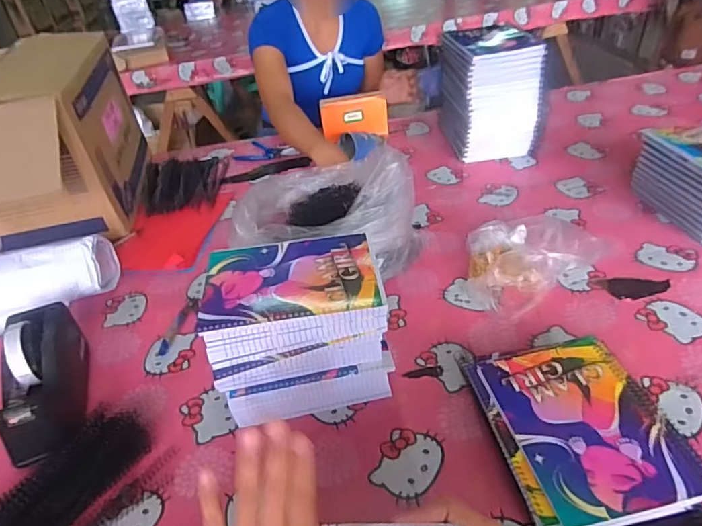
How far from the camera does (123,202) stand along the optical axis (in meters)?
1.022

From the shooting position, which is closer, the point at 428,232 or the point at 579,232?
the point at 579,232

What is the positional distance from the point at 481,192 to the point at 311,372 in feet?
1.948

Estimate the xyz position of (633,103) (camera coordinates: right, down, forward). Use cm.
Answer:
(72.4, -40.9, 129.6)

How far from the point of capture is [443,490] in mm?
547

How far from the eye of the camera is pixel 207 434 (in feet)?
2.072

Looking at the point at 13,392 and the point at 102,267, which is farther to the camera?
the point at 102,267

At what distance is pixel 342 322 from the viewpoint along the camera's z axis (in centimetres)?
55.2

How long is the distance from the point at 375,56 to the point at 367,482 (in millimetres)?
1213

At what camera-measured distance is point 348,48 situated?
1377mm

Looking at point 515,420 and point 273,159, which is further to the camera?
point 273,159

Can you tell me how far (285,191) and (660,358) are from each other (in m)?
0.628

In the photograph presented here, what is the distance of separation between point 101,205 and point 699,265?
104.1 centimetres

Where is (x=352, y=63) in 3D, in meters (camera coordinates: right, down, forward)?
(0.003, -0.551, 1.391)

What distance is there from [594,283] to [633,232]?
179 millimetres

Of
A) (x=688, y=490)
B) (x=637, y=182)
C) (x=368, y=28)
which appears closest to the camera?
(x=688, y=490)

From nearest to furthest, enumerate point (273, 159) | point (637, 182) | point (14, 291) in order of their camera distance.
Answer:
point (14, 291) → point (637, 182) → point (273, 159)

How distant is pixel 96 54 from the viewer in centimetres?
102.7

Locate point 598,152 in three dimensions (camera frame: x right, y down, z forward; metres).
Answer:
(0.542, -0.241, 1.108)

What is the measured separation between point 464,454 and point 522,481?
0.090 m

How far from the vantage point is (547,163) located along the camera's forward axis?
3.637ft

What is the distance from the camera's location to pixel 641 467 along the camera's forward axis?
0.493 m

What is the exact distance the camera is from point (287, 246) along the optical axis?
630 millimetres
